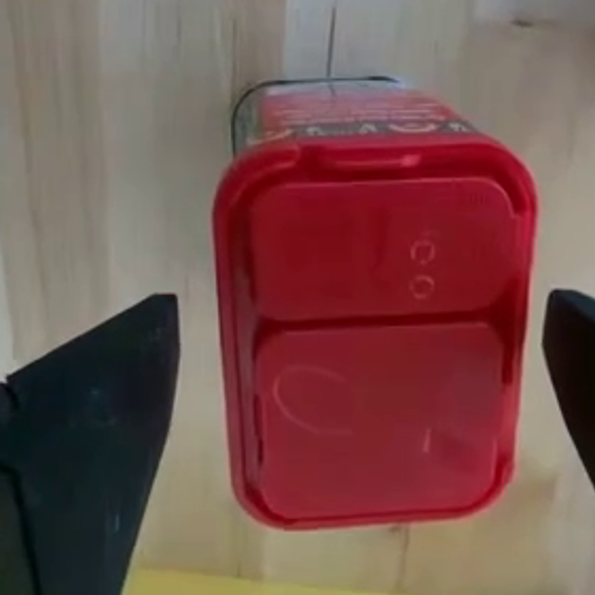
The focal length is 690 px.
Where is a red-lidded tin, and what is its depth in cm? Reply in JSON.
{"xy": [369, 344], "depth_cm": 10.1}
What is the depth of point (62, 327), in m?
0.18
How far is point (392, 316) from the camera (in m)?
0.10
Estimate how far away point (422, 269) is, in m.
0.10
